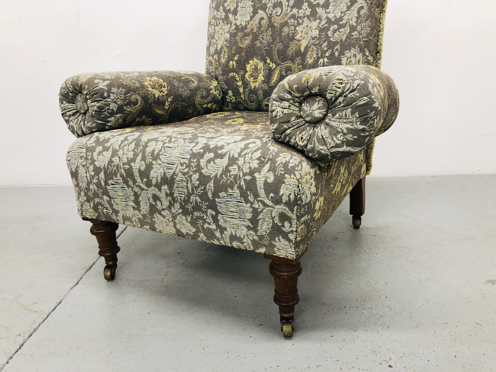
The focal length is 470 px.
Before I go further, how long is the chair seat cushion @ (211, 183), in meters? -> I'd put the chair seat cushion @ (211, 183) at 0.670 m.
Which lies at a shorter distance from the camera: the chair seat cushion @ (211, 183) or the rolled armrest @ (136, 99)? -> The chair seat cushion is closest.
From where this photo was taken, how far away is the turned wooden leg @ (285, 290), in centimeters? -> 111.5 cm.
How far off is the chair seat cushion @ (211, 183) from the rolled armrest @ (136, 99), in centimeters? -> It's about 42.4 cm.
